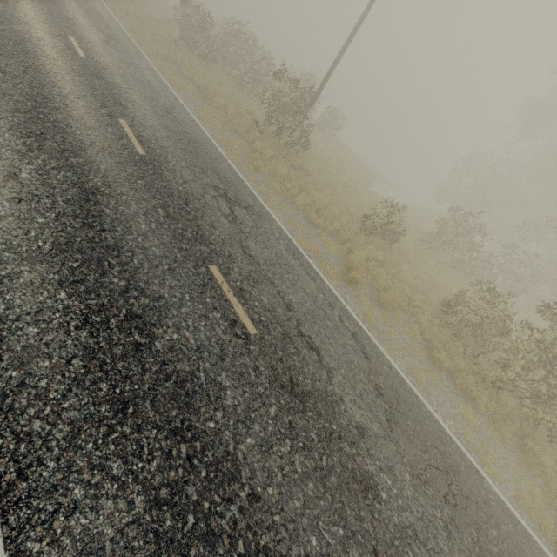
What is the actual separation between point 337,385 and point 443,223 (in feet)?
47.3

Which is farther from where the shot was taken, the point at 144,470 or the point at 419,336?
the point at 419,336

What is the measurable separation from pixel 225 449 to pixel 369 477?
2.51 meters

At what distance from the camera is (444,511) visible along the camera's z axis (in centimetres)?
486

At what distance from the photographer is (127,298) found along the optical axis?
4445 mm

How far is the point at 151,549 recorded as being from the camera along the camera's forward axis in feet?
9.11

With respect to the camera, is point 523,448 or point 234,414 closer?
point 234,414

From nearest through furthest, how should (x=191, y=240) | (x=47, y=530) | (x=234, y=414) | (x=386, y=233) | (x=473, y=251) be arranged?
(x=47, y=530), (x=234, y=414), (x=191, y=240), (x=386, y=233), (x=473, y=251)

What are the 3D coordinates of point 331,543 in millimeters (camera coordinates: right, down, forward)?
(678, 3414, 3588)

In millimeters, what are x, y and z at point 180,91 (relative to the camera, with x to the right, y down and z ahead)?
(-4807, -9164, 13672)

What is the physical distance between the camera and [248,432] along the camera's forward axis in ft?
13.1

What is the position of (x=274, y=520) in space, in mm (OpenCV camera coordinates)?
(-48, 2986, 3443)

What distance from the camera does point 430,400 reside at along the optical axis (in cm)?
725

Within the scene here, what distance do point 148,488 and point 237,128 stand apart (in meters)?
14.6

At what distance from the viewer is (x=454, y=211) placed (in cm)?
1645

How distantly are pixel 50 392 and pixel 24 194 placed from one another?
361 centimetres

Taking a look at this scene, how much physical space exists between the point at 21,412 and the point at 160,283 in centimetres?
248

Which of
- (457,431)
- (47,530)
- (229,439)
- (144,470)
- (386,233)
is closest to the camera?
(47,530)

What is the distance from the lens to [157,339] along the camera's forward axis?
423 cm

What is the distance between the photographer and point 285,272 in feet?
24.1

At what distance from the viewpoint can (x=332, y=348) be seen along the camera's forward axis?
6246mm

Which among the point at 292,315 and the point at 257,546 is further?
the point at 292,315

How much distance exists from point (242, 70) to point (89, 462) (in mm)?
23533
